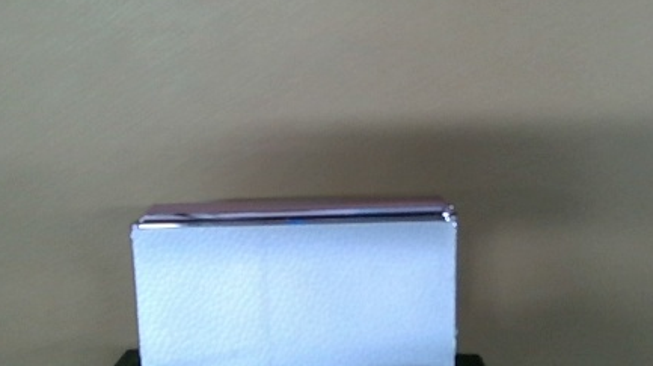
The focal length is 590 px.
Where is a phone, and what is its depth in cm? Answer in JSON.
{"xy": [299, 330], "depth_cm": 13.2}
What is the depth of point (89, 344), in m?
0.171
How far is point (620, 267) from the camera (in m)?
0.170
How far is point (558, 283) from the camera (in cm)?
17.1
